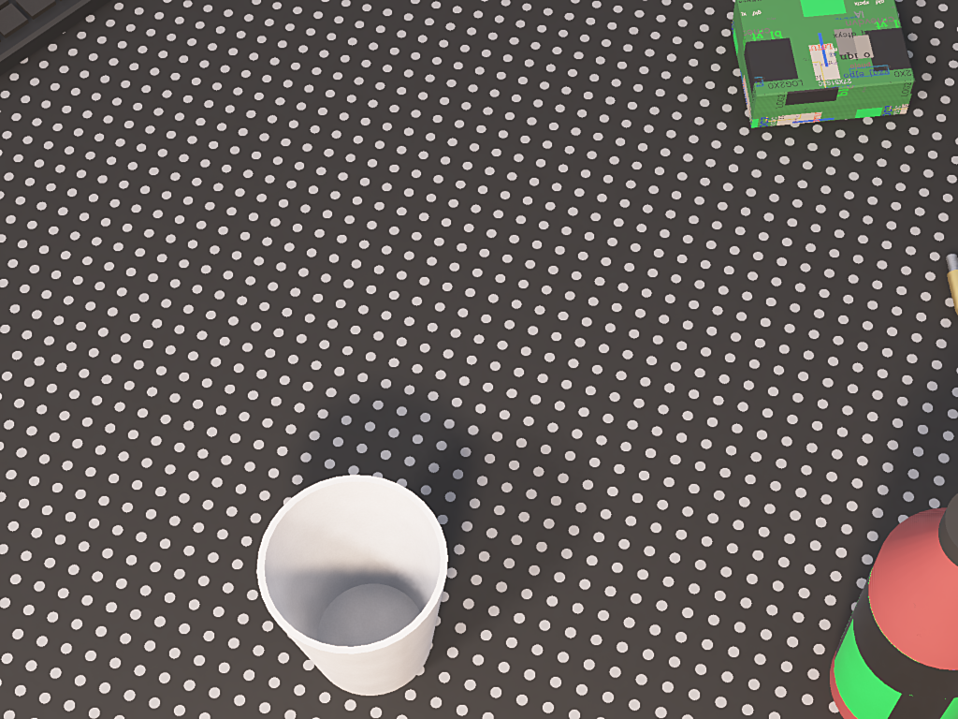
Q: Let me know the depth of the cup @ (356, 579).
A: 33 inches.
Q: the depth at the surface at (889, 90)?
A: 37 inches.
Q: How much distance separates the camera from the box @ (820, 60)?
A: 37 inches.
